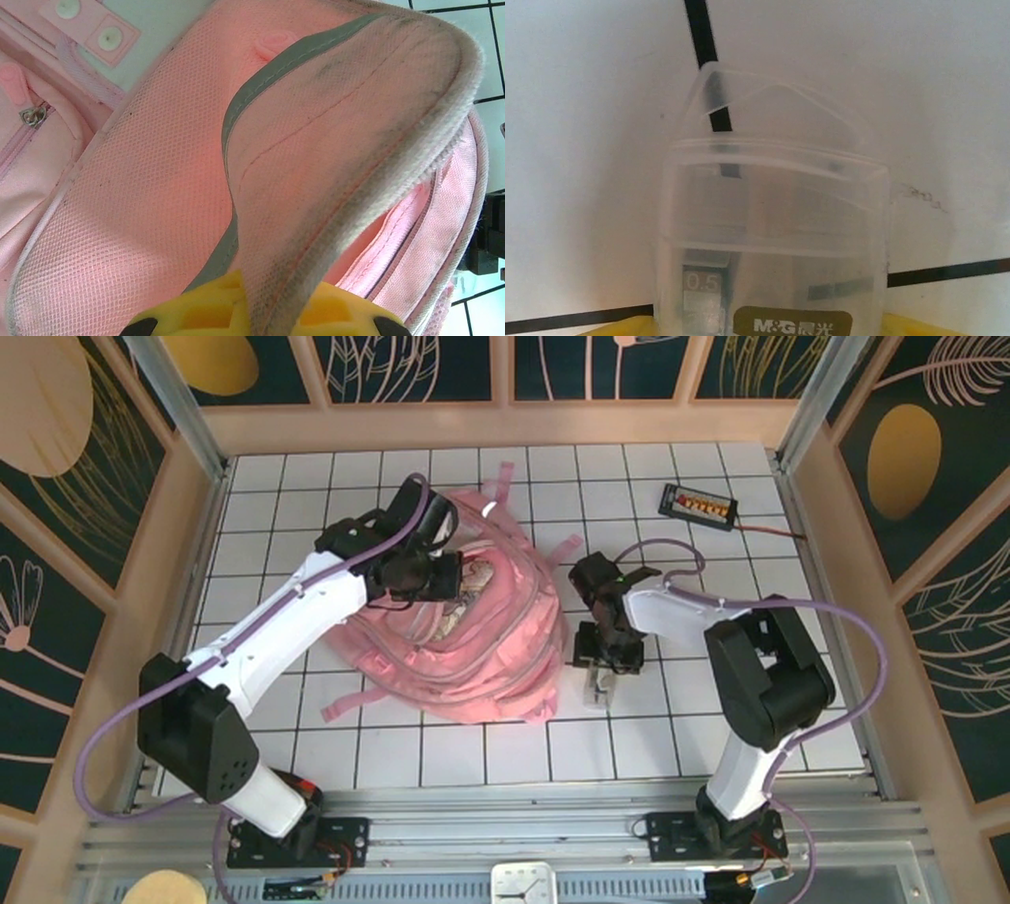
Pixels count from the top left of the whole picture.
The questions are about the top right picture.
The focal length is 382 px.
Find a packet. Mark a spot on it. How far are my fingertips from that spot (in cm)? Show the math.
Where the fingertips would meet: at (760, 335), depth ≈ 9.3 cm
Packet: at (772, 277), depth ≈ 7.4 cm
Forward = object depth - fingertip depth = 7.4 - 9.3 = -1.9 cm
Right of the fingertips ≈ 0.2 cm
Down from the fingertips ≈ -1.8 cm
Distance = √(forward² + right² + down²) = √((-1.9)² + 0.2² + (-1.8)²) = 2.6 cm
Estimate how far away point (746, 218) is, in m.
0.075
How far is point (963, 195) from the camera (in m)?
0.078
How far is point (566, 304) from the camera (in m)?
0.092
